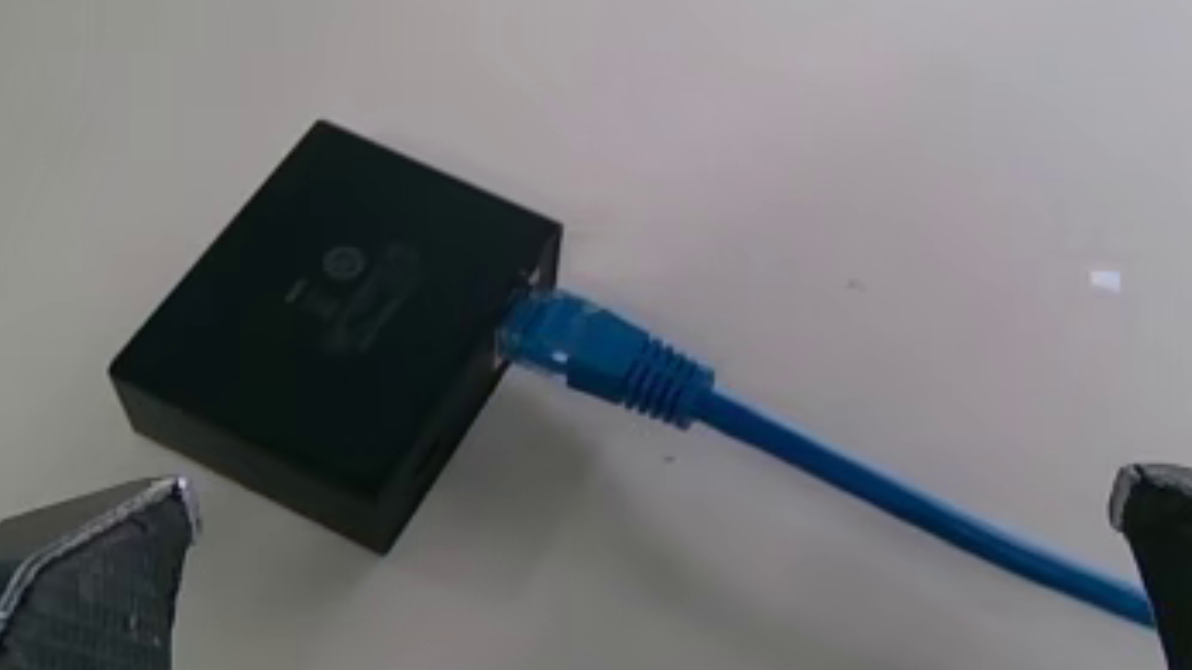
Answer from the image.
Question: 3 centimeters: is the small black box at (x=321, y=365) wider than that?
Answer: Yes.

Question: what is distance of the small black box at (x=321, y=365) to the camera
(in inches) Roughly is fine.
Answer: That's 7 inches.

